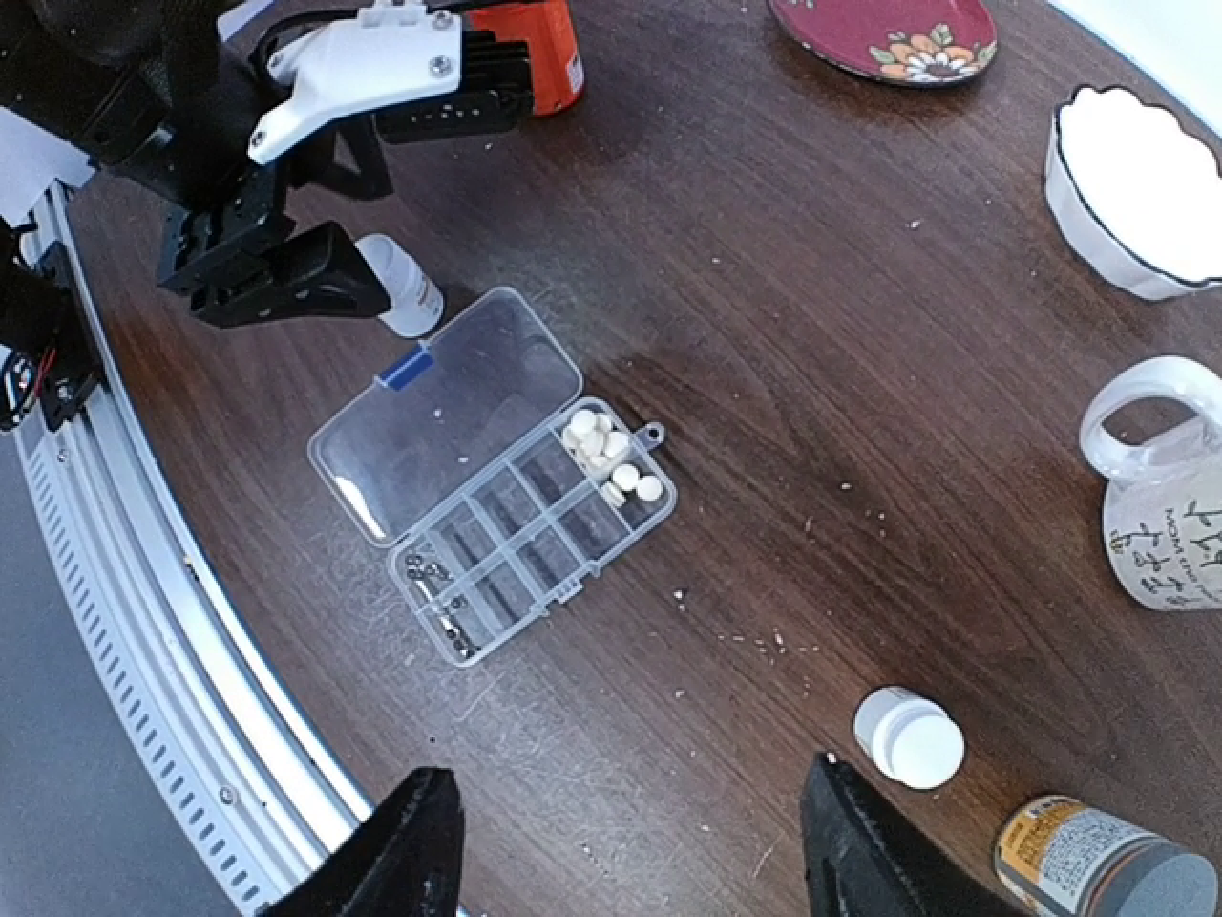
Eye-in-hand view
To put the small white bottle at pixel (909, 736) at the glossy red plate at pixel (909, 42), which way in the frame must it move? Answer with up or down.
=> up
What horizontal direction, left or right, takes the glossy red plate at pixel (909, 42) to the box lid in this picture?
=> left
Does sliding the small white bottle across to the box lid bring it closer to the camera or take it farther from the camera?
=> farther
